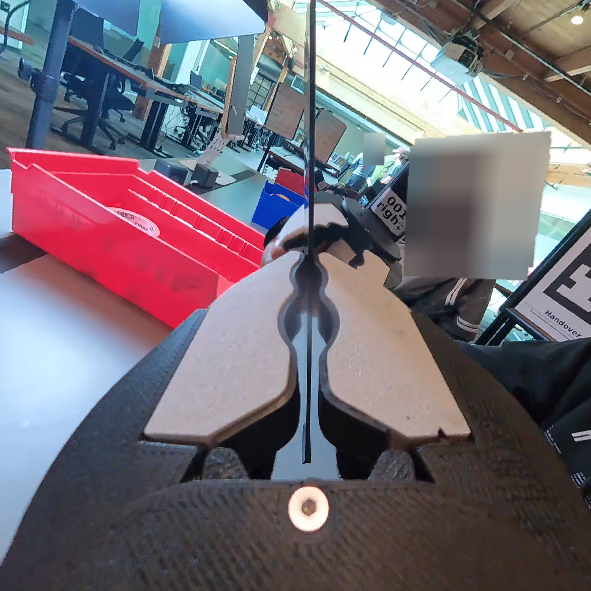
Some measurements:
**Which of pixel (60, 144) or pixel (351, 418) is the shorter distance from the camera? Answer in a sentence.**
Pixel (351, 418) is closer to the camera.

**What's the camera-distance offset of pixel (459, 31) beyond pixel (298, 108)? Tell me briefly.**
61.5 in.

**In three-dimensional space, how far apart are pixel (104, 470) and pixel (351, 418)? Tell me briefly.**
roughly 1.8 in

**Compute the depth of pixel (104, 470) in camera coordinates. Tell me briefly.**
2.4 in or so.

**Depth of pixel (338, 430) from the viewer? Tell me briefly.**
Estimated at 2.9 in.

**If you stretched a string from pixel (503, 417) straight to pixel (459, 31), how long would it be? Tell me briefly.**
About 217.5 in apart.

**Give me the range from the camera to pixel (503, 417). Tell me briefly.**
Approximately 2.6 in.

